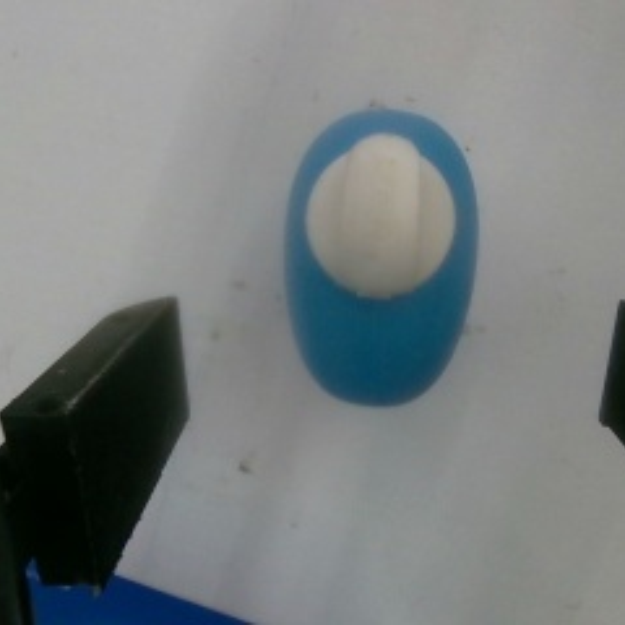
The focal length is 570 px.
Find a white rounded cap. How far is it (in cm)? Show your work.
Pixel: (381, 201)
Edge pixels: (329, 167), (434, 272)
Apparent size = √((434 − 329)² + (272 − 167)²) = 148 px
Real size ≈ 3.2 cm
Distance = focal length × real size / apparent size = 570 × 3.2 / 148 = 12.3 cm
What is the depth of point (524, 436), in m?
0.31
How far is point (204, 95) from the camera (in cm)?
31.5
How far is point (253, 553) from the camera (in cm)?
32.0
